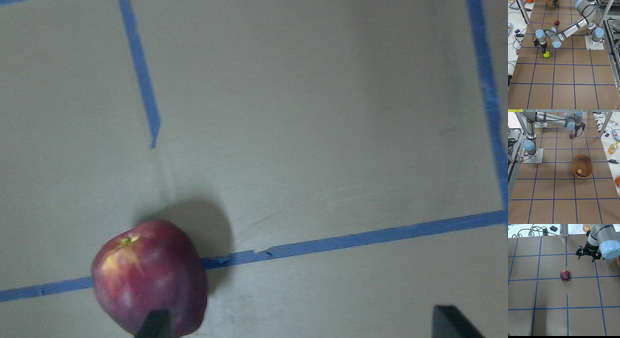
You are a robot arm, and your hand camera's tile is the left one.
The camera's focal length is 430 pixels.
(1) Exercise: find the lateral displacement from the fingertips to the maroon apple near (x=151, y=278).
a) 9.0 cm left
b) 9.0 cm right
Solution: a)
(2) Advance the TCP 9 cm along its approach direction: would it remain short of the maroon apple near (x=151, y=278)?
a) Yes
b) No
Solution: a)
